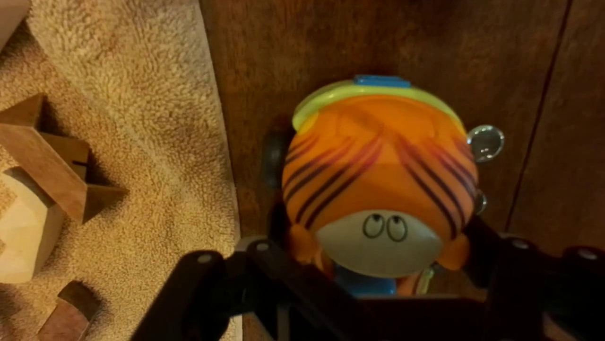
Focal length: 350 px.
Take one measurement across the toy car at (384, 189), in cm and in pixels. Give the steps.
Actual span ≈ 8.6 cm
Edge pixels: (276, 132), (462, 231)
Span in pixels = √((462 - 276)² + (231 - 132)²) = 211 px
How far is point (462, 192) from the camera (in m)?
0.122
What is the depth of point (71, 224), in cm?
20.5
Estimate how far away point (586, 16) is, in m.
0.147
